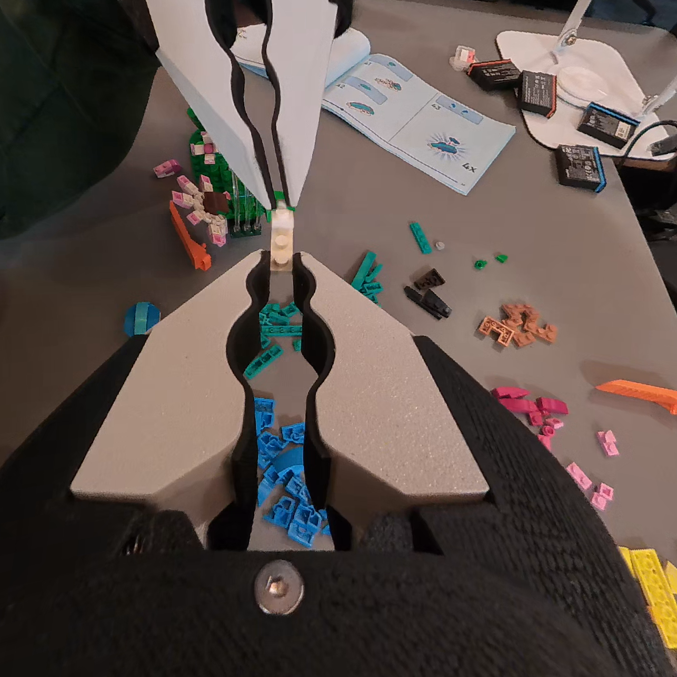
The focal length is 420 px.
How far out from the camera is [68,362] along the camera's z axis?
27.9 centimetres

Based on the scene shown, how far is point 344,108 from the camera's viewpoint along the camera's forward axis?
0.432 m

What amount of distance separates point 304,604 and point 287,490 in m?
0.235

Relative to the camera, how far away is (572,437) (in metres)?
0.340

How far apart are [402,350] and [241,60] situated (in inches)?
19.15

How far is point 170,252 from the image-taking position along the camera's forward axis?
0.330m

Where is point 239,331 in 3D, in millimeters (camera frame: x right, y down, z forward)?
(-24, -2, 97)

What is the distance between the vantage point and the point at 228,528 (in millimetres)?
264

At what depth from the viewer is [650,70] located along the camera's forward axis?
0.581m

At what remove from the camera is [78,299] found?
29.8 cm

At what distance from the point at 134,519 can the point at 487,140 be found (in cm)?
50.4

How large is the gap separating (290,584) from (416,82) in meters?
0.543

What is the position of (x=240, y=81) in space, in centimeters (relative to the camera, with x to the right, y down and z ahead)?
(-3.5, -9.0, 13.6)

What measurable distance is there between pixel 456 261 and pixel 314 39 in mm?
282

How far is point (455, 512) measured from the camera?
68mm

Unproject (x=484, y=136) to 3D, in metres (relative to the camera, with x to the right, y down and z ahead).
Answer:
(0.154, -0.222, 0.463)

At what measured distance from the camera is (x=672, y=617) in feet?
0.979
